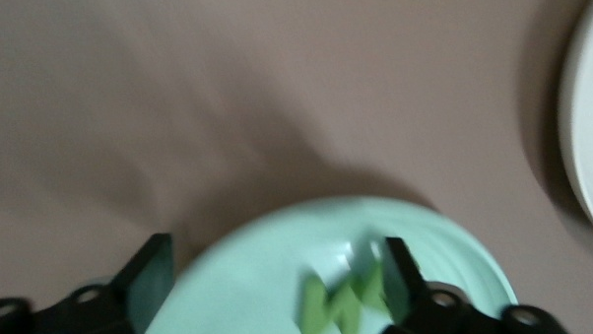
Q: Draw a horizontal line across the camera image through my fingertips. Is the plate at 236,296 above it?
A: No.
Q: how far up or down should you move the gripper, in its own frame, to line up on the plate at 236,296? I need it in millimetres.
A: Down: 27 mm.
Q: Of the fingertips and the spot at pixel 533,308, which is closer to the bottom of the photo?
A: The spot at pixel 533,308.
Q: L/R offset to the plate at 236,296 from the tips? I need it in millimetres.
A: Left: 21 mm.
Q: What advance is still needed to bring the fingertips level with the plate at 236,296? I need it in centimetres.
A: Approximately 1.5 cm.
